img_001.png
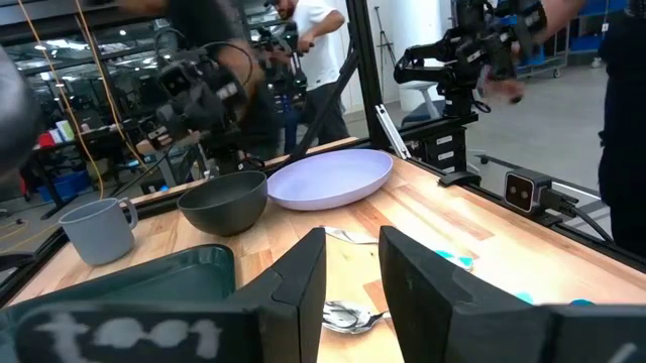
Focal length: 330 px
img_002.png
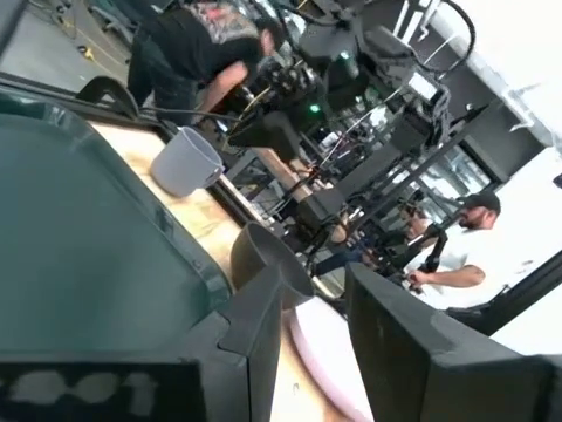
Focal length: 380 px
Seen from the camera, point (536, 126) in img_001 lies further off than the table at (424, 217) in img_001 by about 253.3 centimetres.
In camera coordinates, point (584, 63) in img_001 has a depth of 488.7 centimetres.
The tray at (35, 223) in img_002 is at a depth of 33.4 centimetres.
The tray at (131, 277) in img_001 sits 45.6 centimetres from the camera.
